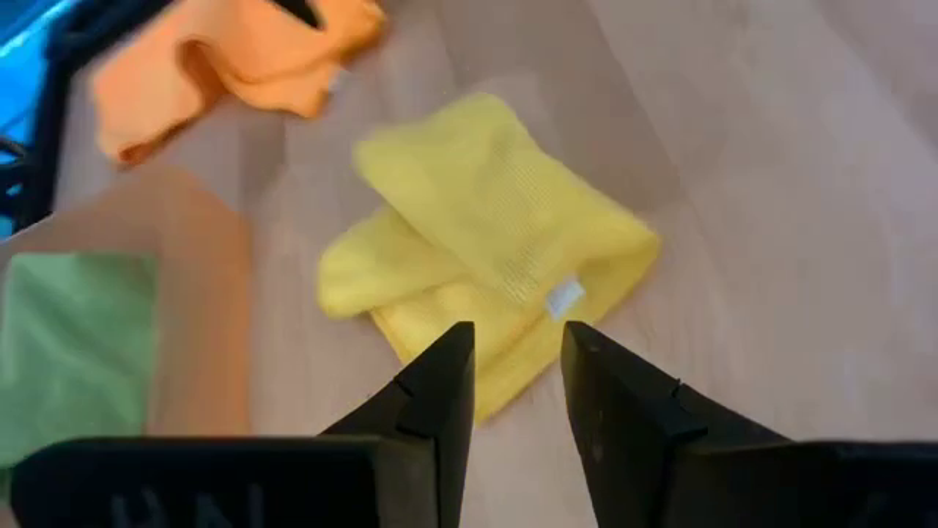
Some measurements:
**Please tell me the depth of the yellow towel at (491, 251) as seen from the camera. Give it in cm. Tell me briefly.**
I'd say 21.5cm.

